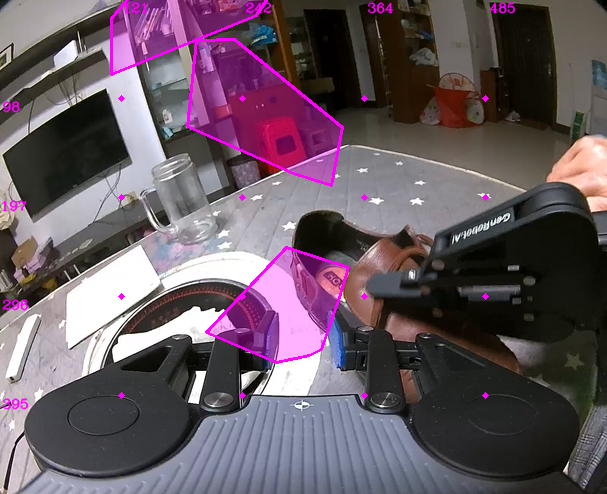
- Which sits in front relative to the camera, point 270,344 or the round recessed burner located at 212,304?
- Point 270,344 is nearer the lens.
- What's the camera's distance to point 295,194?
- The depth is 19.4 inches.
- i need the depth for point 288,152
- Point 288,152 sits about 83.8 inches away.
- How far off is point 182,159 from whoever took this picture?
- Around 15.3 inches.
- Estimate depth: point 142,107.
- Close to 64.3 inches.
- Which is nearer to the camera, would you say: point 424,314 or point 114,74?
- The nearer one is point 424,314.
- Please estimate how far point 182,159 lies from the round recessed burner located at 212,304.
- About 9.2 inches, straight-line.
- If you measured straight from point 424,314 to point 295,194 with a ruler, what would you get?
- 14.8 inches
